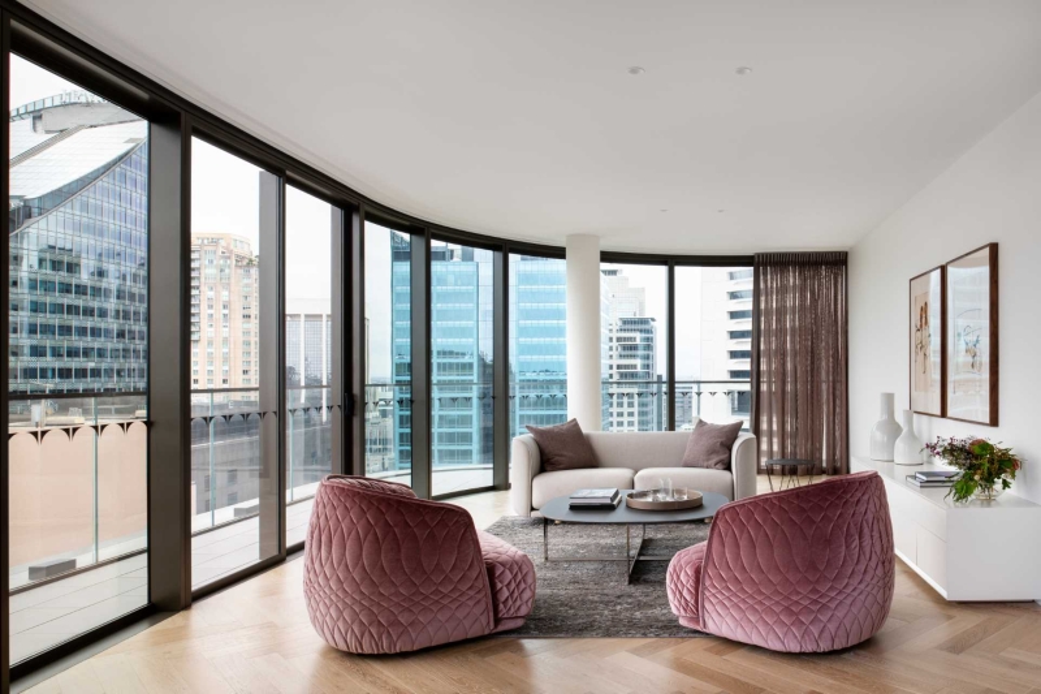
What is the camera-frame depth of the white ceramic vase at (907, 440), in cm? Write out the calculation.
Opposite edges: (906, 409), (910, 465)
Physical size across the line of sight ≈ 39.0 cm
Size in pixels = sqrt((910 - 906)^2 + (465 - 409)^2) = 56 px
Focal length ≈ 760 px
Distance = focal length * physical size / size in pixels = 760 * 39.0 / 56 = 529.3 cm
